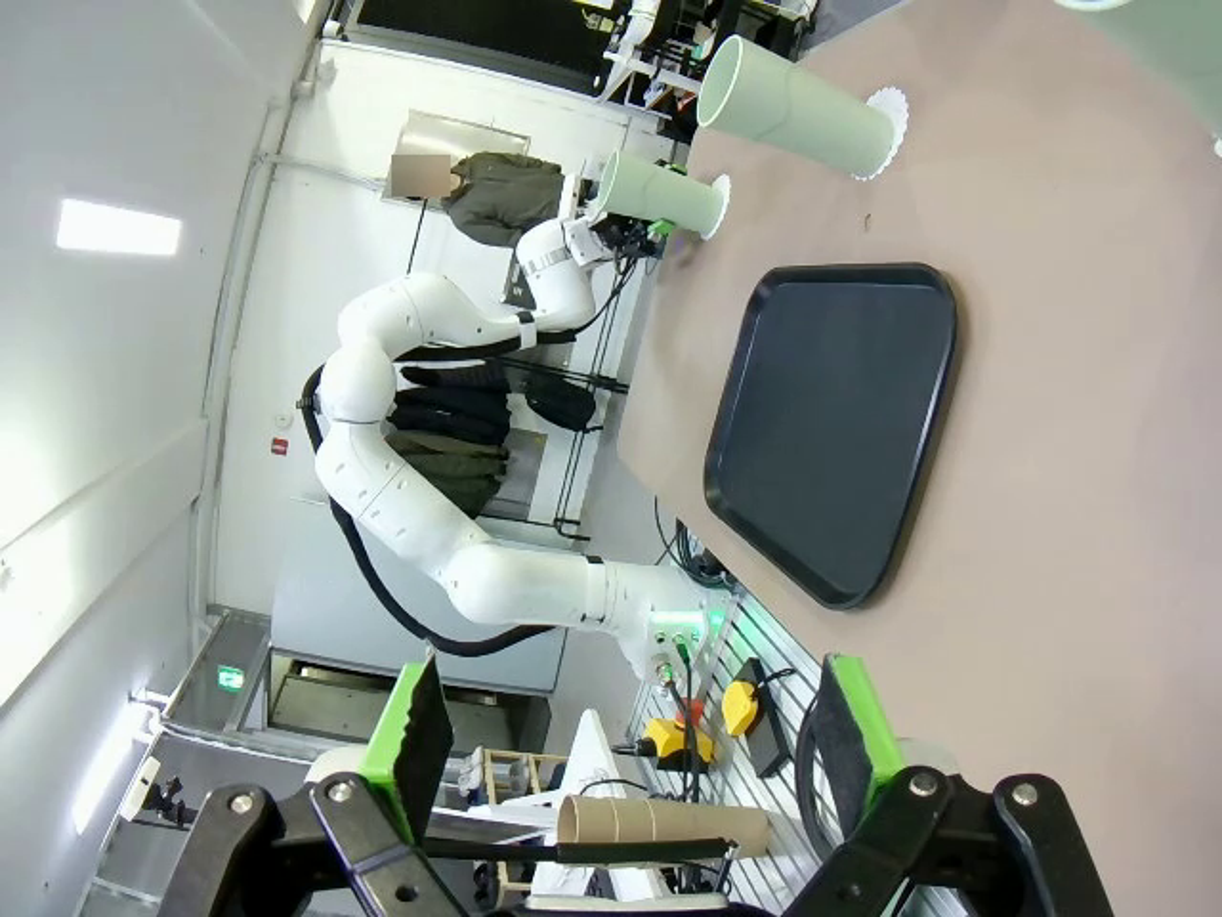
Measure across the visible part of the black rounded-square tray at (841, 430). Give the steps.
Real span ≈ 26.5 cm
Opposite edges: (786, 573), (872, 263)
Span in the image = √((872 - 786)² + (573 - 263)²) = 322 px
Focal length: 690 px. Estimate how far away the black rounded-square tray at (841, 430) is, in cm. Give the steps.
Distance from the camera = focal length · real span / span in the image = 690 · 26.5 / 322 = 56.8 cm
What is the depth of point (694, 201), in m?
0.891
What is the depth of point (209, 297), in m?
3.433
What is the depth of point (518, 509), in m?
4.498
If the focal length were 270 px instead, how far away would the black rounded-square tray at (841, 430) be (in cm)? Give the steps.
Distance from the camera = focal length · real span / span in the image = 270 · 26.5 / 322 = 22.2 cm
